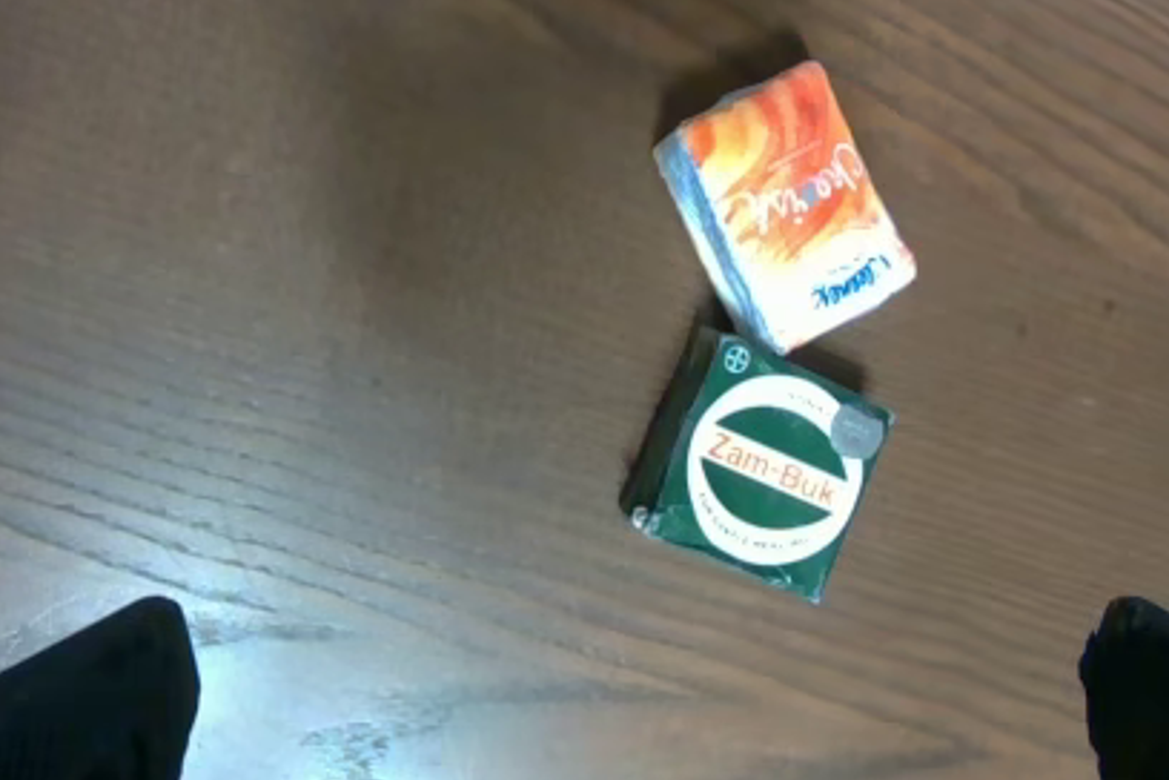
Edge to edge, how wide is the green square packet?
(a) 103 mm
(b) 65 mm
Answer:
b
